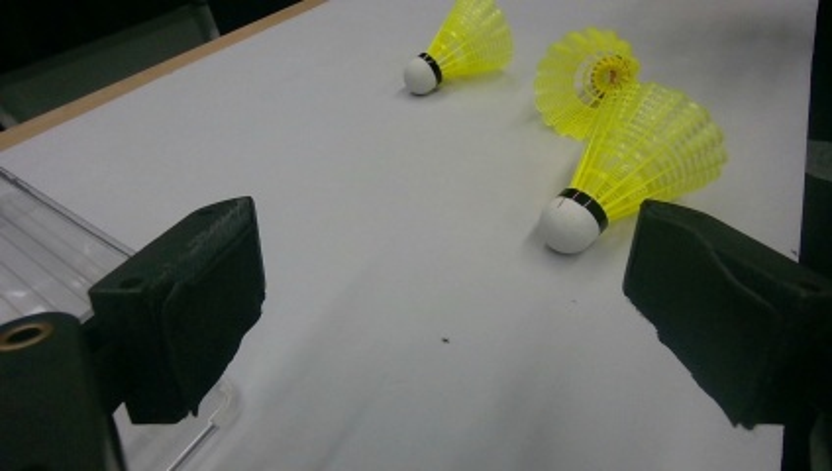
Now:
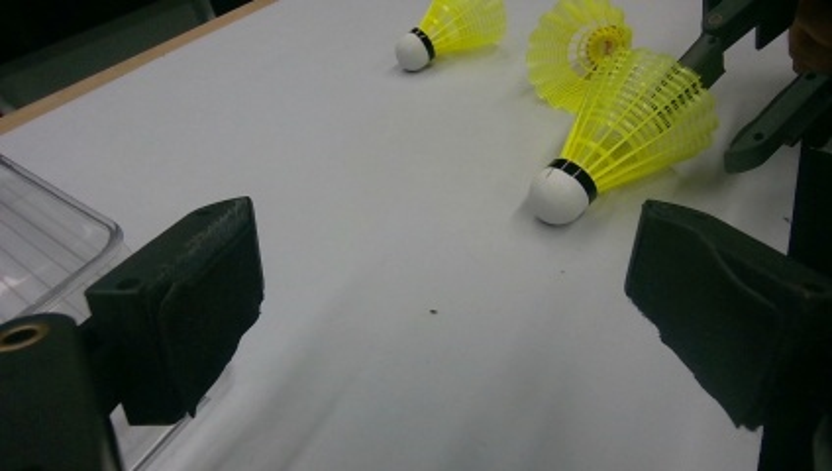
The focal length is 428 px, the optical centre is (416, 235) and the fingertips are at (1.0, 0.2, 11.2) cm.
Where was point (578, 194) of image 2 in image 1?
[589, 224]
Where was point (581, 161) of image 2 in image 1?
[592, 191]
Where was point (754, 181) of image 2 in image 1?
[762, 214]
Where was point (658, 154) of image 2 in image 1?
[668, 185]
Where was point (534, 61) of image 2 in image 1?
[542, 89]
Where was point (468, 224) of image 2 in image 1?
[477, 251]
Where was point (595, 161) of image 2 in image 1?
[606, 192]
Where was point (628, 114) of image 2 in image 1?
[639, 146]
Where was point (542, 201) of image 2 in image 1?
[553, 230]
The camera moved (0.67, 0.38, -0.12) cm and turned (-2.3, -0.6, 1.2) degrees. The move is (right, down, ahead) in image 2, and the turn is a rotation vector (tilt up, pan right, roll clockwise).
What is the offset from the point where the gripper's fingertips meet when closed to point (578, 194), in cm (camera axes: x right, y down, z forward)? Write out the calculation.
In image 1: (589, 224)
Lens distortion: small
Corrected for the turn = (589, 224) rotated by (2.3, 0.6, -1.2) degrees = (594, 203)
Parallax in x = 594 - 578 = 16 px
Pixels from centre = 594 - 416 = 178 px
Depth = (focal length * move right - pixels from centre * move ahead) / parallax = (428 * 0.67 - 178 * (-0.12)) / 16 = (286.76 - (-21.36)) / 16 = 308.12 / 16 = 19.3 cm
Right of the camera = (x - centre x) * depth / focal length = (578 - 416) * 19.3 / 428 = 7.3 cm
Down from the camera = (y - centre y) * depth / focal length = (194 - 235) * 19.3 / 428 = -1.8 cm
From the fingertips = (right, down, depth) - fingertips = (7.3, -1.8, 19.3) - (1.0, 0.2, 11.2) = (6.3, -2.0, 8.1) cm
Is that point where the fingertips would close? no
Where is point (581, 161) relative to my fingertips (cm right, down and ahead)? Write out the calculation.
In image 1: (592, 191)
Lens distortion: small
Corrected for the turn = (592, 191) rotated by (2.3, 0.6, -1.2) degrees = (597, 170)
Parallax in x = 597 - 581 = 16 px
Pixels from centre = 597 - 416 = 181 px
Depth = (focal length * move right - pixels from centre * move ahead) / parallax = (428 * 0.67 - 181 * (-0.12)) / 16 = (286.76 - (-21.72)) / 16 = 308.48 / 16 = 19.3 cm
Right of the camera = (x - centre x) * depth / focal length = (581 - 416) * 19.3 / 428 = 7.4 cm
Down from the camera = (y - centre y) * depth / focal length = (161 - 235) * 19.3 / 428 = -3.3 cm
From the fingertips = (right, down, depth) - fingertips = (7.4, -3.3, 19.3) - (1.0, 0.2, 11.2) = (6.4, -3.5, 8.1) cm
Is that point where the fingertips would close? no
